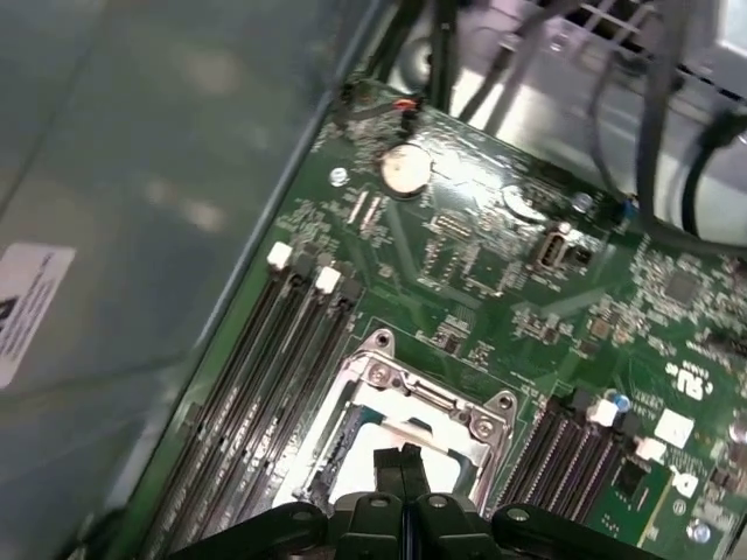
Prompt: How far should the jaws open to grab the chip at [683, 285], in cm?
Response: 1.2 cm

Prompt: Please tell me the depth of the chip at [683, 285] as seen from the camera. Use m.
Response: 0.189 m

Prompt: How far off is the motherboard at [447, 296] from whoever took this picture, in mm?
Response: 190 mm

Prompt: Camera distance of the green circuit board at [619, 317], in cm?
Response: 18.8 cm

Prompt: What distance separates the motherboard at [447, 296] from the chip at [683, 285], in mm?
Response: 97 mm

